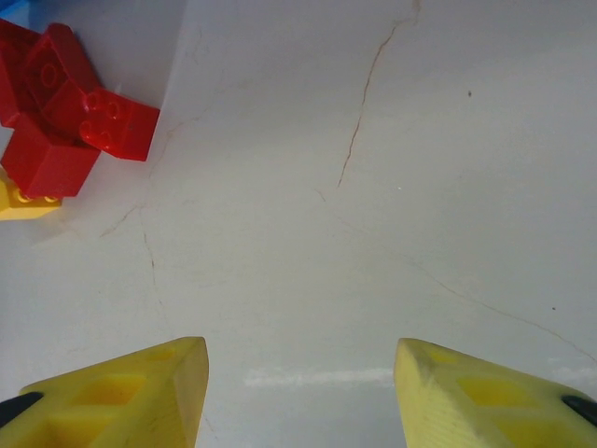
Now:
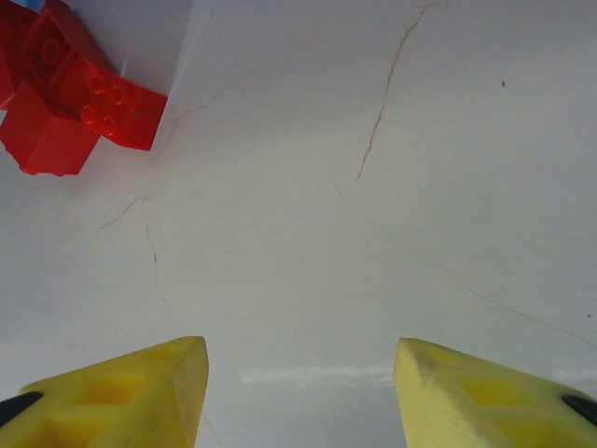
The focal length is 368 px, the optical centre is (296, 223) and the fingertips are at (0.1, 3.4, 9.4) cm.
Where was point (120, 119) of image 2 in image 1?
[116, 133]
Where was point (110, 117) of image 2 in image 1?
[106, 131]
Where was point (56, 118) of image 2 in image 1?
[54, 146]
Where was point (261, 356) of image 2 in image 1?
[256, 356]
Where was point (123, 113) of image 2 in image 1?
[119, 127]
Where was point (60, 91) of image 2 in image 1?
[58, 112]
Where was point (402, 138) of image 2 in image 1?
[379, 146]
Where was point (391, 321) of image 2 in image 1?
[379, 323]
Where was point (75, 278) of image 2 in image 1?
[77, 285]
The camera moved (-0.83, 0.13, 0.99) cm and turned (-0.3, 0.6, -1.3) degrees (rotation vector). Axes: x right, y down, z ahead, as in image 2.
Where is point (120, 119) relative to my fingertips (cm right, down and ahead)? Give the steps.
Match in image 1: (116, 133)
Lens distortion: small
Corrected for the turn = (116, 133) rotated by (0.3, -0.6, 1.3) degrees = (113, 126)
Parallax in x = 113 − 120 = -7 px, too small to triangulate
Depth ≈ 18.1 cm
Right of the camera = (x − centre x) × depth / focal length = (120 − 296) × 18.1 / 368 = -8.7 cm
Down from the camera = (y − centre y) × depth / focal length = (119 − 223) × 18.1 / 368 = -5.1 cm
Offset = (right, down, depth) − fingertips = (-8.7, -5.1, 18.1) − (0.1, 3.4, 9.4) = (-8.8, -8.5, 8.7) cm
If I closed now, would that point be between the fingertips? no
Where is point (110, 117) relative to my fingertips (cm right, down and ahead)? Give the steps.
Match in image 1: (106, 131)
Lens distortion: small
Corrected for the turn = (106, 131) rotated by (0.3, -0.6, 1.3) degrees = (103, 124)
Parallax in x = 103 − 110 = -7 px, too small to triangulate
Depth ≈ 18.2 cm
Right of the camera = (x − centre x) × depth / focal length = (110 − 296) × 18.2 / 368 = -9.2 cm
Down from the camera = (y − centre y) × depth / focal length = (117 − 223) × 18.2 / 368 = -5.2 cm
Offset = (right, down, depth) − fingertips = (-9.2, -5.2, 18.2) − (0.1, 3.4, 9.4) = (-9.3, -8.6, 8.8) cm
If I closed now, would that point be between the fingertips? no
